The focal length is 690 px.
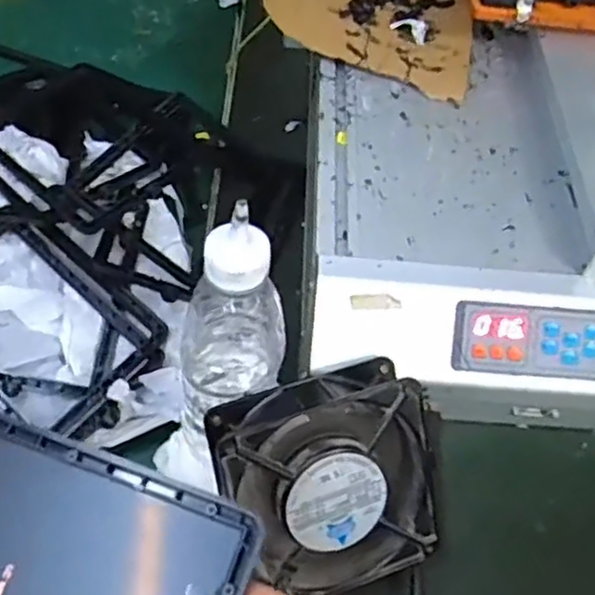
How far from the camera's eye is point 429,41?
1.840 feet

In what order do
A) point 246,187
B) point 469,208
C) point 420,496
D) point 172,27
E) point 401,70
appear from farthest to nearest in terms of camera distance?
1. point 172,27
2. point 246,187
3. point 401,70
4. point 469,208
5. point 420,496

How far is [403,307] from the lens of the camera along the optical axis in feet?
1.404

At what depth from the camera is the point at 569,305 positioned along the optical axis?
0.431 metres

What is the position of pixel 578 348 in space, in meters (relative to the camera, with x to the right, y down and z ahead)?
(0.175, 0.031, 0.435)

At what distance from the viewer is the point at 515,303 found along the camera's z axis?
0.428 meters

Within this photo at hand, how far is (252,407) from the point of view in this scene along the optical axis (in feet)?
1.319

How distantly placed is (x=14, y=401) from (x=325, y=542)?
238 millimetres

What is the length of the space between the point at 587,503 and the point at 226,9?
2.077 ft

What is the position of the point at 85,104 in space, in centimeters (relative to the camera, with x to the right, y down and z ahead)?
(-18.3, -16.7, 59.2)

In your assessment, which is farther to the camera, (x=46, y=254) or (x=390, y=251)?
(x=46, y=254)

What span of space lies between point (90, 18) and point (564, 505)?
26.61 inches

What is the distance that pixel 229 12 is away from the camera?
789mm

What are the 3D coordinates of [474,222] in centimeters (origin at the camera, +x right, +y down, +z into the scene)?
(11.9, -5.1, 46.4)

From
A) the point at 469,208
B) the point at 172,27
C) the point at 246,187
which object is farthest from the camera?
the point at 172,27

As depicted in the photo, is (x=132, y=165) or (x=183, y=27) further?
(x=183, y=27)

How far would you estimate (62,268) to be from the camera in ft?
1.685

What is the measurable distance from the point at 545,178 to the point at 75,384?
1.199 feet

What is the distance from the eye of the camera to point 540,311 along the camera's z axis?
42.7cm

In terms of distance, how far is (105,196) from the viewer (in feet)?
1.679

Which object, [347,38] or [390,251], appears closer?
[390,251]

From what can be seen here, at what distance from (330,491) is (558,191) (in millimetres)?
263

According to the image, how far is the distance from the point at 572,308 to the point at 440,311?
82 millimetres
